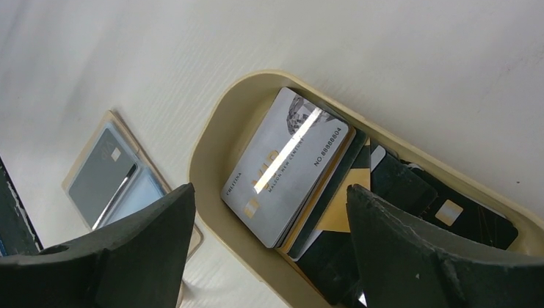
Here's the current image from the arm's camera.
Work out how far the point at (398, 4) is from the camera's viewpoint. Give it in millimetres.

186 millimetres

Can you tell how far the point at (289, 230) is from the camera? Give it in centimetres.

18.7 centimetres

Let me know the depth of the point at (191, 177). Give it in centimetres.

19.7 centimetres

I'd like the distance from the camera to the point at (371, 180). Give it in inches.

6.7 inches

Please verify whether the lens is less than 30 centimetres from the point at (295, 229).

yes

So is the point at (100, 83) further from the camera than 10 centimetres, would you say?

yes

